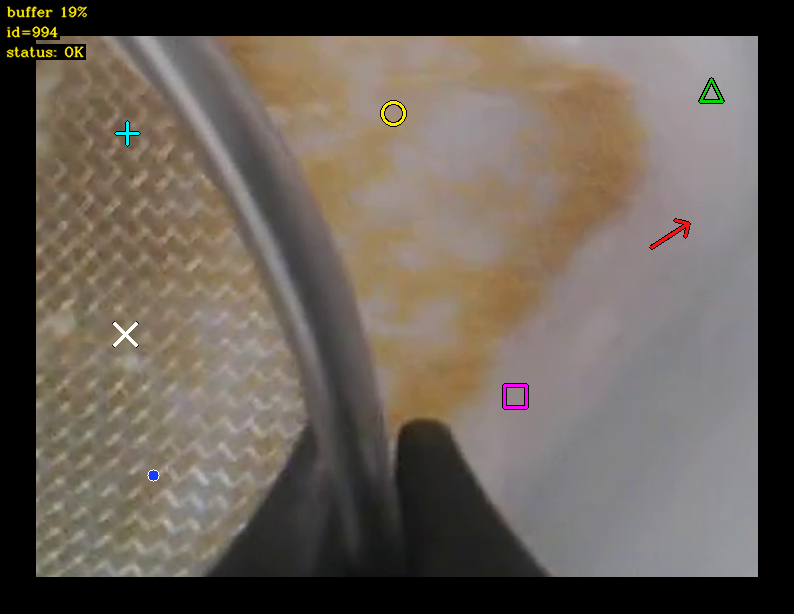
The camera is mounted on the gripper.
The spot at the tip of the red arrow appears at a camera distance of 164 mm.
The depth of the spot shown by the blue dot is 140 mm.
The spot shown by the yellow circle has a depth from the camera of 170 mm.
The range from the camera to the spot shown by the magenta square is 176 mm.
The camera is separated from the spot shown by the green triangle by 156 mm.
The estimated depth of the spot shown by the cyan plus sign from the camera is 132 mm.
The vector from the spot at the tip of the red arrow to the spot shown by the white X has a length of 93 mm.
